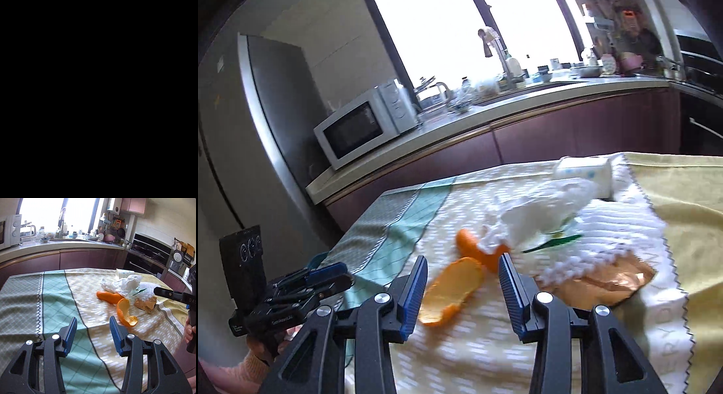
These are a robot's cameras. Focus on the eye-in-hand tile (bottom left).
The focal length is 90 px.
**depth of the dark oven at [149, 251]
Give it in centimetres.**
about 145.9 cm

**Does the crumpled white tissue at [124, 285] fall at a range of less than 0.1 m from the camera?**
no

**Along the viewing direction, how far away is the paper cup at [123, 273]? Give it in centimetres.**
about 37.7 cm

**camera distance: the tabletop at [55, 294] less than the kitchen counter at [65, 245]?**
yes

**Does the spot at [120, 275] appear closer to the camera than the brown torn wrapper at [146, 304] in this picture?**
no

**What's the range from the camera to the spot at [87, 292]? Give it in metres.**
about 0.284 m

